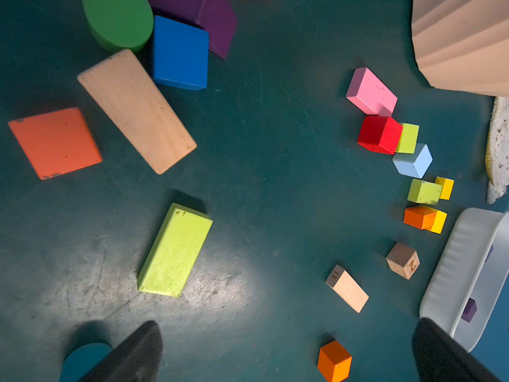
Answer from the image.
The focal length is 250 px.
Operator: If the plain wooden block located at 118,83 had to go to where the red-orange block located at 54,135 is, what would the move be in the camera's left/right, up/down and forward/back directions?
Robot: Left by 1.4 inches; down by 1.0 inches; forward by 0.0 inches.
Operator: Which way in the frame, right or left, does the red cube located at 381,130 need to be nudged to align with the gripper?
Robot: Left.
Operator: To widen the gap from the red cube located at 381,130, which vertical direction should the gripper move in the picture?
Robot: Down.
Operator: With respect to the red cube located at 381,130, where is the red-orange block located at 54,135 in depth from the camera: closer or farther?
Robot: Closer.
